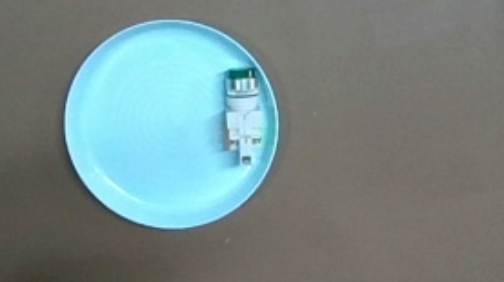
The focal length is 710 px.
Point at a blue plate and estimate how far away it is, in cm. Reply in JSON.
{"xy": [144, 100], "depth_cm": 62.0}
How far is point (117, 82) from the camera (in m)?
0.617
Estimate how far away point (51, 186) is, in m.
0.632
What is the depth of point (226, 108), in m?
0.622
